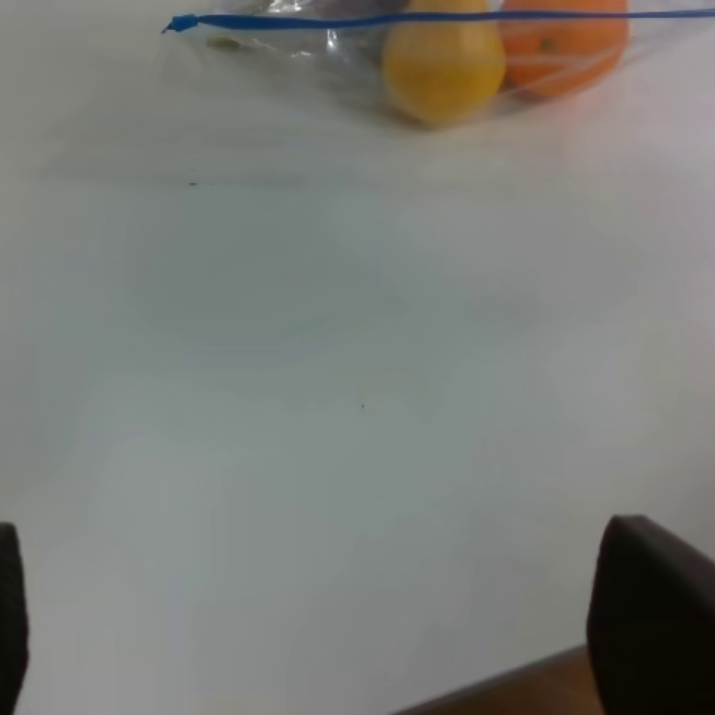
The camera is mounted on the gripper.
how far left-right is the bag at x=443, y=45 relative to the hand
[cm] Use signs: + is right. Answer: 7.6
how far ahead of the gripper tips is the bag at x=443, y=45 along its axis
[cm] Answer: 37.4
